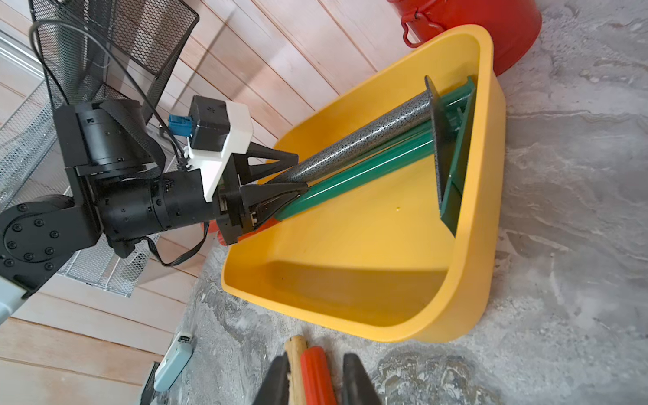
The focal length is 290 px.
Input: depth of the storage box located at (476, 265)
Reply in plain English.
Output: The storage box located at (476, 265) appears at a camera distance of 17 centimetres.
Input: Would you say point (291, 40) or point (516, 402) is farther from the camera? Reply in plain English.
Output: Between point (291, 40) and point (516, 402), the more distant from the lens is point (291, 40).
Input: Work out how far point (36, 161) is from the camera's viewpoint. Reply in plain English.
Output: Relative to the camera, point (36, 161) sits at a depth of 55 centimetres.
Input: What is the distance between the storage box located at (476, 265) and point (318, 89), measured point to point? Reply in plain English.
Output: The segment joining the storage box located at (476, 265) and point (318, 89) has a length of 42 centimetres.
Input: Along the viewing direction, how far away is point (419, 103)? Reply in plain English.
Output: Relative to the camera, point (419, 103) sits at a depth of 25 centimetres.
